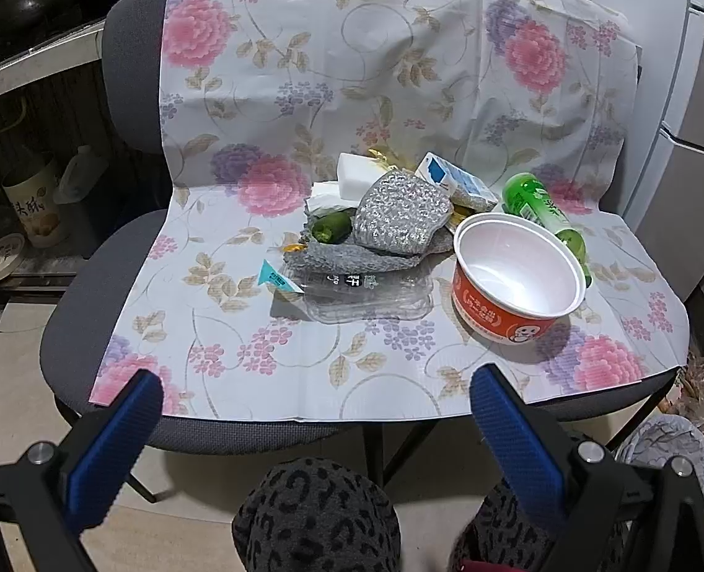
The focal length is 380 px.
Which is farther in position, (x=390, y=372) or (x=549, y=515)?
(x=390, y=372)

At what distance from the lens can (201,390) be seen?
32.5 cm

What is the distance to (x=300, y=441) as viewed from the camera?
0.32 metres

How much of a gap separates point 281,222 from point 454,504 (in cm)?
63.1

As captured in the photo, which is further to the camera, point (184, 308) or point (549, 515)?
point (184, 308)

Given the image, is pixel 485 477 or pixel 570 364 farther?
pixel 485 477

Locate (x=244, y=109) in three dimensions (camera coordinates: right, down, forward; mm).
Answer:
(-139, -234, 452)

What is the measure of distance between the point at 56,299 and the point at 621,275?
1.36 m

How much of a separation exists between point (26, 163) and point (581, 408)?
1491 mm

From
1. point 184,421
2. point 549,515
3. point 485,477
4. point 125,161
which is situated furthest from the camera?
point 125,161

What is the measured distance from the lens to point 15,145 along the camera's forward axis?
865 millimetres

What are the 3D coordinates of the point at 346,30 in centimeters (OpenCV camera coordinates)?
(0.0, -32.6, 41.1)

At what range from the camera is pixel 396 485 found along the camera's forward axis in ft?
2.27

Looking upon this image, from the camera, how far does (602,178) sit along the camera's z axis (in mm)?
558

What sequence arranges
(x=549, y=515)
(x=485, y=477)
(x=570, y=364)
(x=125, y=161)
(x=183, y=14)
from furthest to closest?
1. (x=125, y=161)
2. (x=485, y=477)
3. (x=183, y=14)
4. (x=570, y=364)
5. (x=549, y=515)

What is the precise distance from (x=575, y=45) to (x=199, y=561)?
1126 millimetres

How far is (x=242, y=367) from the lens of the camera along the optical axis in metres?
0.34

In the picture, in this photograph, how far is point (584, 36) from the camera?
41.9 centimetres

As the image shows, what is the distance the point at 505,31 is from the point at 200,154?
1.581ft

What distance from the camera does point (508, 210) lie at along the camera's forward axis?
1.717 feet

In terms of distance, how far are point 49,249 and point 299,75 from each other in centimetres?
104.3

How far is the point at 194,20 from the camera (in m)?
0.39

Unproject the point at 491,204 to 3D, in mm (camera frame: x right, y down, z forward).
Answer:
(192, -109, 491)
